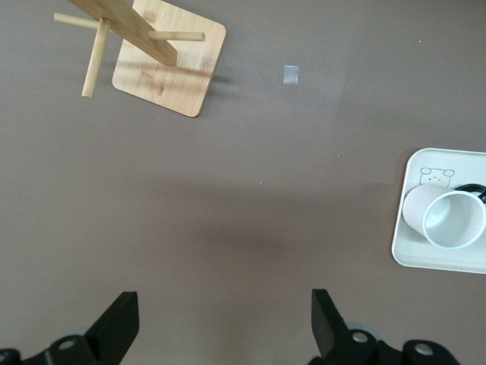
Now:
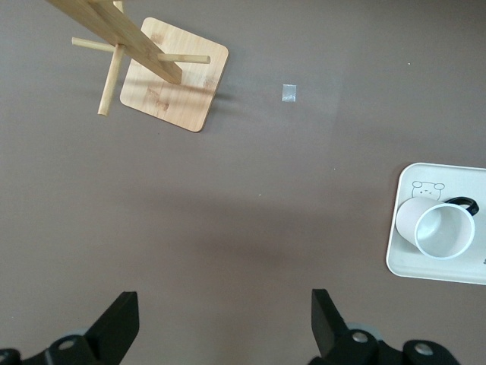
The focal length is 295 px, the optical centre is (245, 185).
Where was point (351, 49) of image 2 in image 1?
[357, 26]
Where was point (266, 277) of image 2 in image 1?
[267, 268]
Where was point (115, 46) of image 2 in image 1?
[99, 21]
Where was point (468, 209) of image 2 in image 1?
[479, 196]
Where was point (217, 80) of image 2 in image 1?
[214, 62]
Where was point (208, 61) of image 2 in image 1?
[202, 39]
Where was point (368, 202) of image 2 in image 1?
[374, 190]
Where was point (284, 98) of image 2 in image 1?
[285, 80]
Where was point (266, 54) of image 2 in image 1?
[266, 33]
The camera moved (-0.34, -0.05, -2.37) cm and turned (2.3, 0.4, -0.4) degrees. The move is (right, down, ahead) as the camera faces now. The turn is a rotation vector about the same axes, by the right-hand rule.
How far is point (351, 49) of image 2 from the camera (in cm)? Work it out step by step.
Match in image 1: (357, 26)
Lens distortion: small
Corrected for the turn = (357, 26) rotated by (-2.3, -0.4, 0.4) degrees = (353, 42)
Shift in y = 42 - 49 = -7 px, too small to triangulate
Depth by eye ≈ 51.6 cm
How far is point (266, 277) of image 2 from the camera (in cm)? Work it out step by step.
Match in image 1: (267, 268)
Lens distortion: small
Corrected for the turn = (267, 268) rotated by (-2.3, -0.4, 0.4) degrees = (265, 281)
Shift in y = 281 - 277 = 4 px, too small to triangulate
Depth by eye ≈ 58.0 cm
